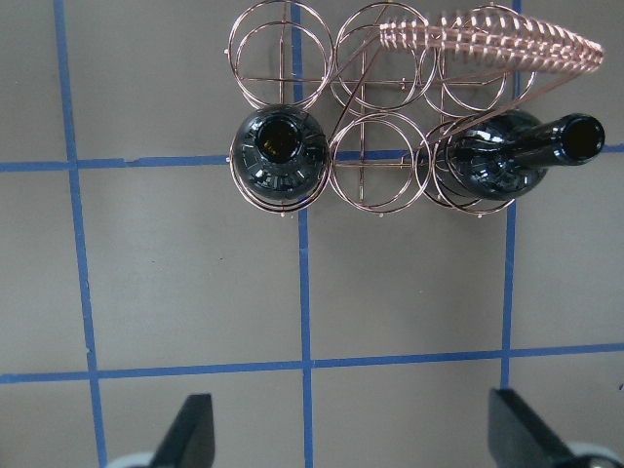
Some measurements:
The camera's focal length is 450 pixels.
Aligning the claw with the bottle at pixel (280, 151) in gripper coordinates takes 0.03m left and 0.10m up.
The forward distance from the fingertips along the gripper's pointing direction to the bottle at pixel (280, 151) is 0.09m.
